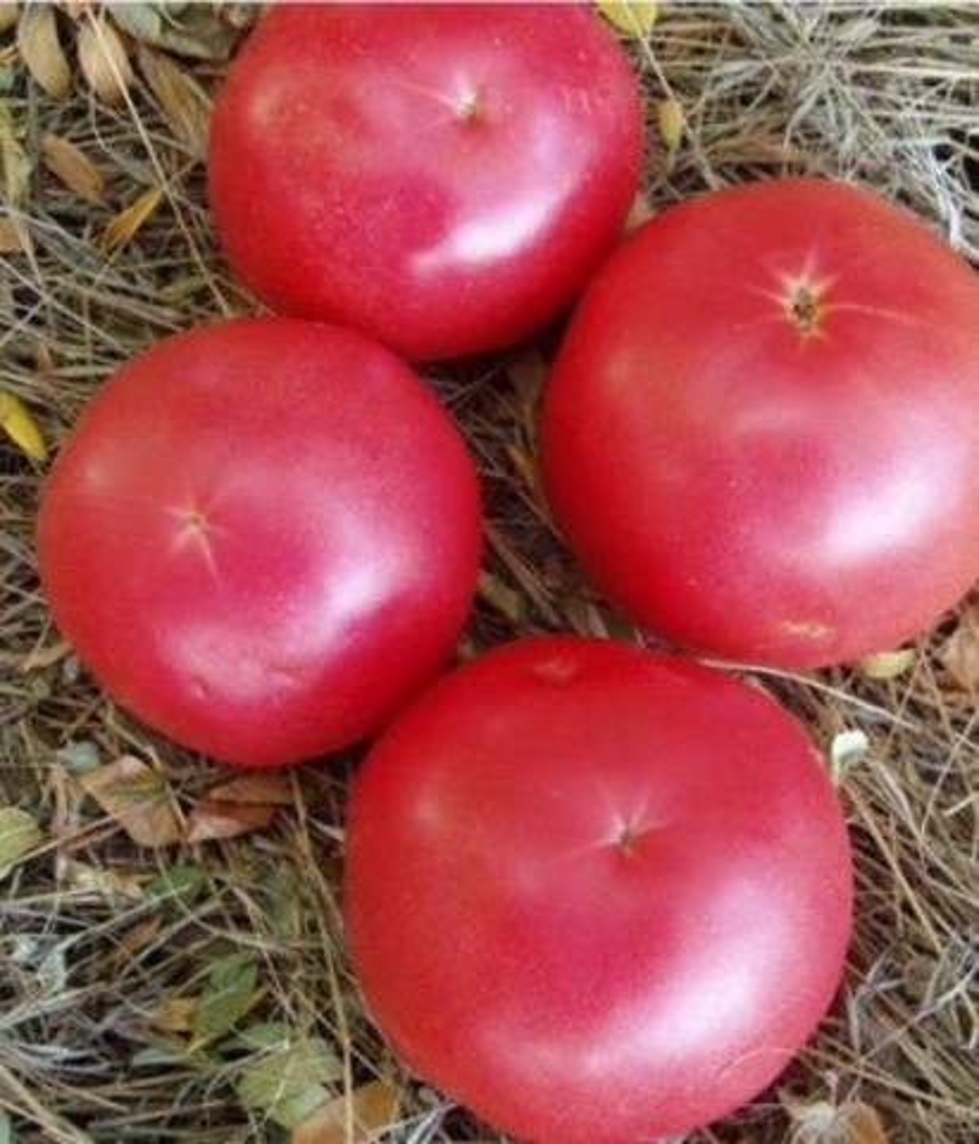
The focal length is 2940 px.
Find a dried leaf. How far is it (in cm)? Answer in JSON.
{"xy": [177, 98], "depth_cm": 65.4}
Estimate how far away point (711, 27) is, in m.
0.660
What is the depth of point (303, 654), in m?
0.562
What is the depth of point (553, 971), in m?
0.534
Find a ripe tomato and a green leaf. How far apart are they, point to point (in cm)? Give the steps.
Ripe tomato: at (263, 537), depth ≈ 55.4 cm
Green leaf: at (289, 1080), depth ≈ 58.7 cm
Gap in the image plane ≈ 10.8 cm
Depth gap = 58.7 - 55.4 = 3.3 cm
Straight-line distance = sqrt(gap in the image plane^2 + depth gap^2) = sqrt(10.8^2 + 3.3^2) = 11.3 cm
